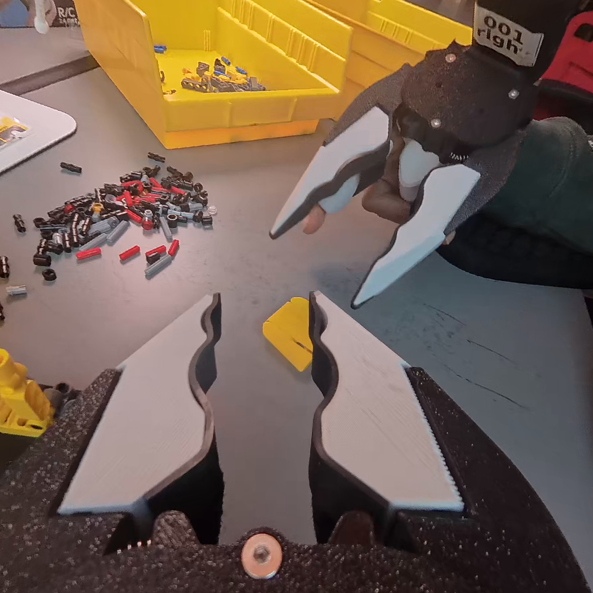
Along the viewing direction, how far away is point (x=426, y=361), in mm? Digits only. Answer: 244
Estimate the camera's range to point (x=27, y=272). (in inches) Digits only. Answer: 8.6
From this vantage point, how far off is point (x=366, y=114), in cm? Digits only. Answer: 24.1
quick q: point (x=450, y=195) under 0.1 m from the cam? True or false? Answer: False.
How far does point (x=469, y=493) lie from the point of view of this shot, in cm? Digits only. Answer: 6.4
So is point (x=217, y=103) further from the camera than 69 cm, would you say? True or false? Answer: False.
